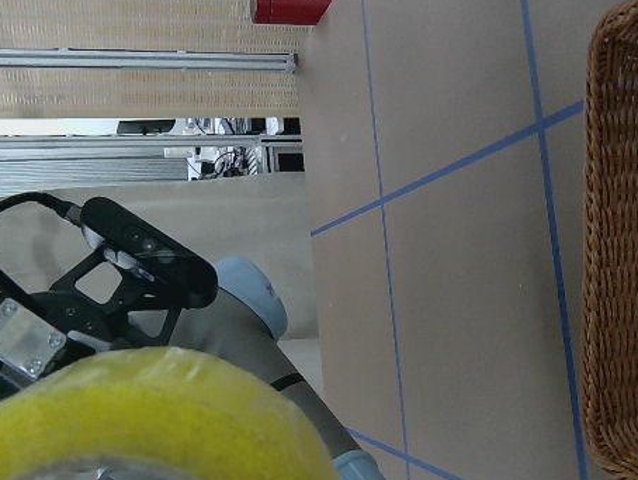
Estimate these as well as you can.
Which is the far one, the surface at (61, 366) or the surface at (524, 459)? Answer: surface at (524, 459)
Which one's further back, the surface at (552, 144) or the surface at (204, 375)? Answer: surface at (552, 144)
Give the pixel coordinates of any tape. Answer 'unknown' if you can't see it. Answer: (104, 458)
